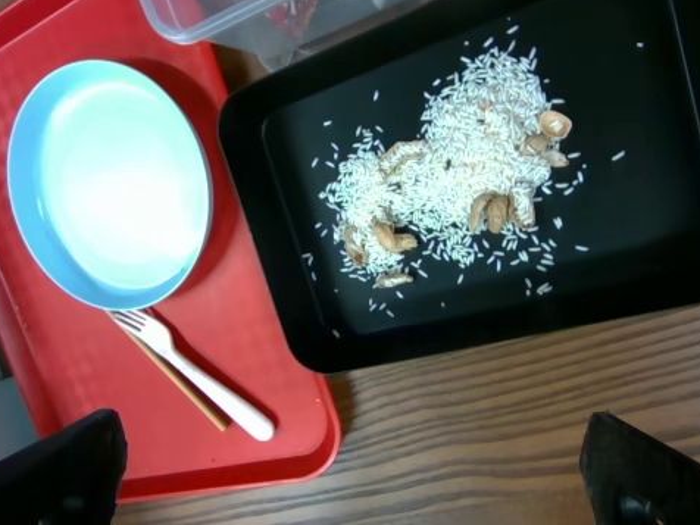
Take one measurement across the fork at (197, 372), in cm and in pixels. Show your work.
True size: about 15.5 cm
Edge pixels: (126, 312), (272, 434)
Size in pixels = sqrt((272 - 126)^2 + (434 - 312)^2) = 190 px
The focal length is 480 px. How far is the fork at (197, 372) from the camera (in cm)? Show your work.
Depth = focal length * true size / size in pixels = 480 * 15.5 / 190 = 39.2 cm
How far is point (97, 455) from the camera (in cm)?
8.5
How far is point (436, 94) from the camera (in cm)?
28.9
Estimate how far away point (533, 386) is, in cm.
31.0
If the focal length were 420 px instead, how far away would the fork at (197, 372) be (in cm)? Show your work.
Depth = focal length * true size / size in pixels = 420 * 15.5 / 190 = 34.3 cm
